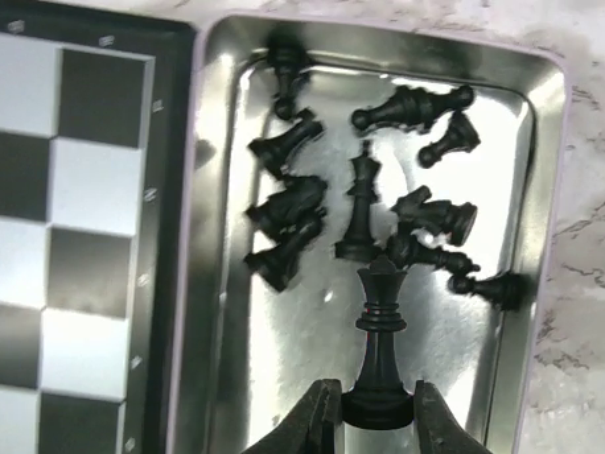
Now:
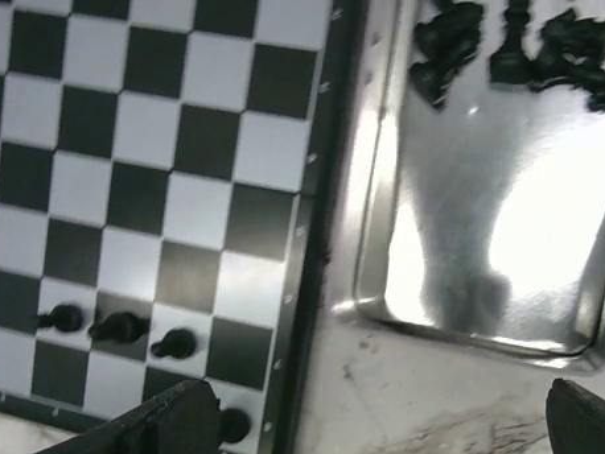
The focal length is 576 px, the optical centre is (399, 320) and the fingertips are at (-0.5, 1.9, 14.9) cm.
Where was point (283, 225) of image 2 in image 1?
[110, 437]
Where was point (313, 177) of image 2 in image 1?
[140, 383]
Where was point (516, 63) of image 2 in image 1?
[363, 255]
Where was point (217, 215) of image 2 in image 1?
[27, 429]
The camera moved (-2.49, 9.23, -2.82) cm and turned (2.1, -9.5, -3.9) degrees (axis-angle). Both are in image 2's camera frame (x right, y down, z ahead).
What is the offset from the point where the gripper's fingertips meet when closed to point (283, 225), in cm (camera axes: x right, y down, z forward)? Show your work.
Match in image 1: (110, 437)
Lens distortion: small
With the camera's turn undone = (110, 437) rotated by (-2.1, 9.5, 3.9) degrees = (212, 435)
Disparity in y = 435 − 225 = 210 px
Pixels from centre = 435 − 320 = 115 px
Depth = (focal length × move down − pixels from centre × move ahead) ÷ disparity = (576 × 9.23 − 115 × (-2.82)) ÷ 210 = (5316.48 − (-324.3)) ÷ 210 = 5640.78 ÷ 210 = 26.9 cm
Right of the camera = (x − centre x) × depth ÷ focal length = (283 − 399) × 26.9 ÷ 576 = -5.4 cm
Down from the camera = (y − centre y) × depth ÷ focal length = (225 − 320) × 26.9 ÷ 576 = -4.4 cm
Offset = (right, down, depth) − fingertips = (-5.4, -4.4, 26.9) − (-0.5, 1.9, 14.9) = (-4.9, -6.3, 12.0) cm
Would closing now pinch that exact spot? no
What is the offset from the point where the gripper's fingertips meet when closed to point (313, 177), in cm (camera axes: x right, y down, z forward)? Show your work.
Match in image 1: (140, 383)
Lens distortion: small
With the camera's turn undone = (140, 383) rotated by (-2.1, 9.5, 3.9) degrees = (243, 387)
Disparity in y = 387 − 177 = 210 px
Pixels from centre = 387 − 320 = 67 px
Depth = (focal length × move down − pixels from centre × move ahead) ÷ disparity = (576 × 9.23 − 67 × (-2.82)) ÷ 210 = (5316.48 − (-188.94)) ÷ 210 = 5505.42 ÷ 210 = 26.2 cm
Right of the camera = (x − centre x) × depth ÷ focal length = (313 − 399) × 26.2 ÷ 576 = -3.9 cm
Down from the camera = (y − centre y) × depth ÷ focal length = (177 − 320) × 26.2 ÷ 576 = -6.5 cm
Offset = (right, down, depth) − fingertips = (-3.9, -6.5, 26.2) − (-0.5, 1.9, 14.9) = (-3.4, -8.4, 11.3) cm
Would closing now pinch that exact spot? no
